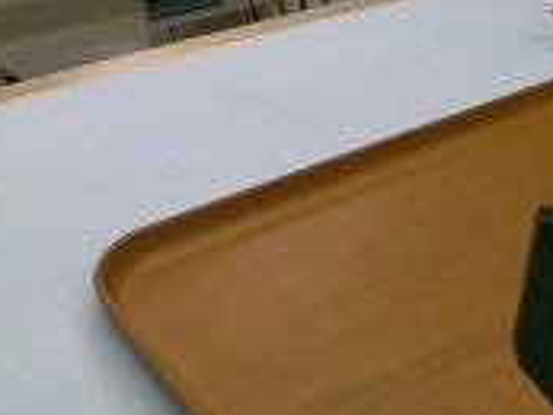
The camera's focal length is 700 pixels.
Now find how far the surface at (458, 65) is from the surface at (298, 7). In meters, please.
1.337 m
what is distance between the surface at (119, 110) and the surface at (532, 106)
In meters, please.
0.230 m
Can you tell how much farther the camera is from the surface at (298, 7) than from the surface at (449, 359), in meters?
1.515 m
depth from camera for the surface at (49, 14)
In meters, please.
1.417 m
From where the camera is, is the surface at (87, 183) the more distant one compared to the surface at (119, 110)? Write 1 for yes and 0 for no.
0
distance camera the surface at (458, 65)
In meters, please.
0.471 m
